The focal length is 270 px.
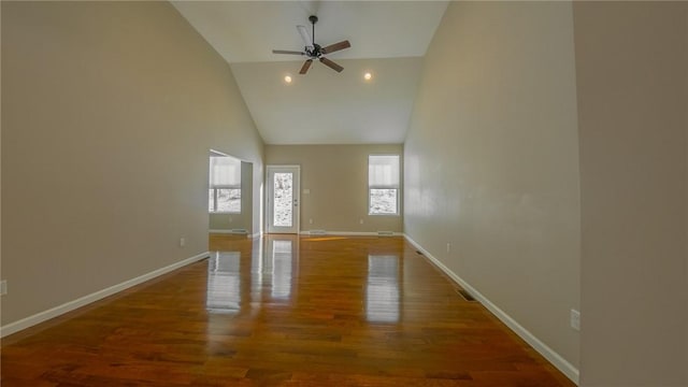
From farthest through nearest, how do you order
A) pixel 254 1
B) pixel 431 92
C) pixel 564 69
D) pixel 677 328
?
pixel 431 92 → pixel 254 1 → pixel 564 69 → pixel 677 328

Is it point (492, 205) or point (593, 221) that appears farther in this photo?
point (492, 205)

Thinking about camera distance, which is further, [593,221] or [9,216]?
[9,216]

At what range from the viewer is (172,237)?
379 cm

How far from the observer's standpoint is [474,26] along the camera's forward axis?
282cm

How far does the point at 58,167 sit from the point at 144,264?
57.0 inches

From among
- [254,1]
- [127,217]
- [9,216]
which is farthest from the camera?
[254,1]

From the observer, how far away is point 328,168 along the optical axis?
7.73 meters

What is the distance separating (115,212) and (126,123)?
975 millimetres

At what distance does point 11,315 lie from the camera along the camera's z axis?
2.01 metres

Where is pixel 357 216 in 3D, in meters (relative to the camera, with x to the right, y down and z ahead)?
(0.37, 0.64, 7.66)

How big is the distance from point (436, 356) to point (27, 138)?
336cm

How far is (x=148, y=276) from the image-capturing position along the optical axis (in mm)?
3318

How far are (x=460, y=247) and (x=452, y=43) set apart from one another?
8.38ft

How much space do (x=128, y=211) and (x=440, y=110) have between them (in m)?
4.14

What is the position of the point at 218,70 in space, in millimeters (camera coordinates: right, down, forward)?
(-2294, -2255, 5035)

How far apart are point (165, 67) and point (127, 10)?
27.9 inches

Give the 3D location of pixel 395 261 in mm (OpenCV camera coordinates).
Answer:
(826, 1104, 4445)

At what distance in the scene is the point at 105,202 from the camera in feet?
9.07

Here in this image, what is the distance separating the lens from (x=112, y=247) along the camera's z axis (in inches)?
112

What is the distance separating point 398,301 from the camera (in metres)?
2.72

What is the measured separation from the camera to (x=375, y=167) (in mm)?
7730

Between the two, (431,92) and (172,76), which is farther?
(431,92)
